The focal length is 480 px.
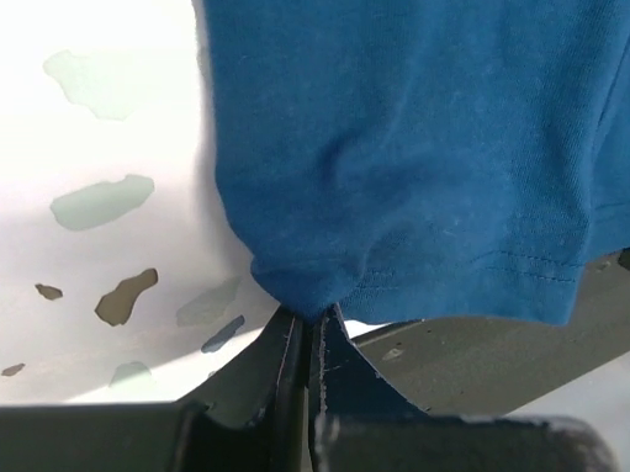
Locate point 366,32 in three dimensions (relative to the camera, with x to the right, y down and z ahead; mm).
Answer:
(12, -46, 108)

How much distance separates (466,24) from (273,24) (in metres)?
0.051

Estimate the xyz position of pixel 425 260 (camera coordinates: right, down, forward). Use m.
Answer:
(0.036, 0.008, 0.156)

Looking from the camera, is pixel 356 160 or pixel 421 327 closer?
pixel 356 160

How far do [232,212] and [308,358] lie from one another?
0.137 ft

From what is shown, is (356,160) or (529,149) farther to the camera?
(529,149)

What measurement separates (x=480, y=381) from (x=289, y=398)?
18.2 centimetres

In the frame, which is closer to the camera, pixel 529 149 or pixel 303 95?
pixel 303 95

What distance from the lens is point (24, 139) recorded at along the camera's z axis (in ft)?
0.300

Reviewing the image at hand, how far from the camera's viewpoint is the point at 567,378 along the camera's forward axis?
28.5 centimetres

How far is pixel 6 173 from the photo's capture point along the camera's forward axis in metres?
0.094

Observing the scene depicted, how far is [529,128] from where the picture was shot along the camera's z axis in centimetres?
14.0

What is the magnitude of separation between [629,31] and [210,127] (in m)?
0.113

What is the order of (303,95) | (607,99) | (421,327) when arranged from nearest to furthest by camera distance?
(303,95) → (607,99) → (421,327)

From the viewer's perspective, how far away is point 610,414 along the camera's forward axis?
0.384 meters

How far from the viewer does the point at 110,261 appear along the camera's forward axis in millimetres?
115

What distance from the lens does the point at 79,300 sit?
0.385ft

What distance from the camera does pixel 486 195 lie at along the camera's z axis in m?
0.151

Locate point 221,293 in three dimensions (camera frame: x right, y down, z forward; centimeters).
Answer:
(-2.6, 1.6, 13.6)

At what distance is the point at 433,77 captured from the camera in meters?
0.122

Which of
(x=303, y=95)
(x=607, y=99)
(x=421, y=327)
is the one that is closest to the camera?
(x=303, y=95)

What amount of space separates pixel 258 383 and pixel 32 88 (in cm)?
6.6

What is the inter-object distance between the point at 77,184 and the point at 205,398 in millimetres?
55
